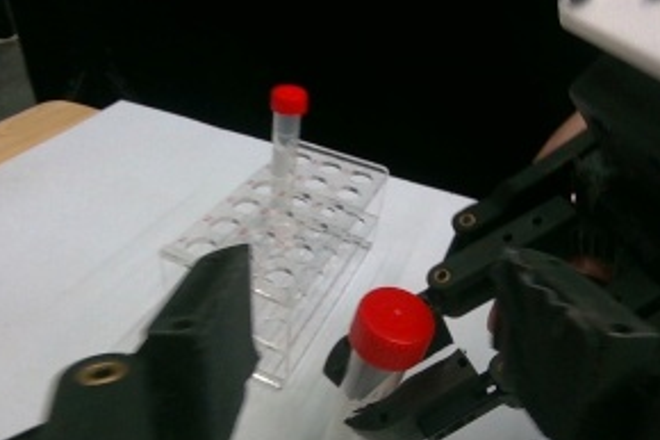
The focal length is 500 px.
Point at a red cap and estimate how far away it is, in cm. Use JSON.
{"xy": [392, 329], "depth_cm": 12.8}
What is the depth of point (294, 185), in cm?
32.8
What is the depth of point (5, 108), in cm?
174.5
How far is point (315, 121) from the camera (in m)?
1.015
